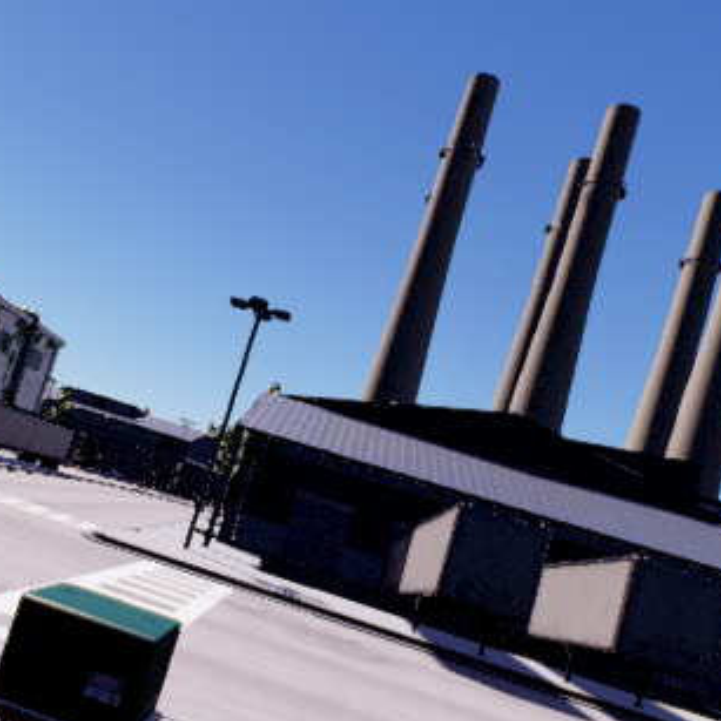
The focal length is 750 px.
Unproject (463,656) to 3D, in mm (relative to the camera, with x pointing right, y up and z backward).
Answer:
(3009, -9107, -22810)

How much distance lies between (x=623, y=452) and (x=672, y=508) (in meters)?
3.37

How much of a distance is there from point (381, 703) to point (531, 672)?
12.4 meters

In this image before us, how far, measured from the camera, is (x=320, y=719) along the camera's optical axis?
1079cm

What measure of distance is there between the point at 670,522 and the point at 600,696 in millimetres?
14028

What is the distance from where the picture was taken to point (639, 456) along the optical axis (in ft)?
128

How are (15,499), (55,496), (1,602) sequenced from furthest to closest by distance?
(55,496), (15,499), (1,602)

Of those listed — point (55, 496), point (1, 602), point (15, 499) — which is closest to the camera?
point (1, 602)

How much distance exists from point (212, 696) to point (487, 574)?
1287 cm

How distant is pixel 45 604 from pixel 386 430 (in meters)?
31.4

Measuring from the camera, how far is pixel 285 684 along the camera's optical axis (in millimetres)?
12243

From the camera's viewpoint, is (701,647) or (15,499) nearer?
(701,647)

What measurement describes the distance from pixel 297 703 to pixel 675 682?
3092cm

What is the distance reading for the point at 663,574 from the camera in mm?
22209

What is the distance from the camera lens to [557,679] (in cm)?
2450

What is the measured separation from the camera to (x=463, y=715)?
14.9 metres

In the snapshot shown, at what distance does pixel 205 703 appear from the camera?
956 centimetres

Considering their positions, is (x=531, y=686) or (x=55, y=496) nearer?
(x=531, y=686)

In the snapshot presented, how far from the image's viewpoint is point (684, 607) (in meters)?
22.0

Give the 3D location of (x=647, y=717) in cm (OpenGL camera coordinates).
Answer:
(821, -1063, -2277)

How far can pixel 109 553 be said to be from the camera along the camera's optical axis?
21155 mm

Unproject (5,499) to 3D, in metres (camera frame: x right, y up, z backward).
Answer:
(-13.62, -5.35, -26.53)

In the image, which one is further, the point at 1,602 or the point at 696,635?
the point at 696,635
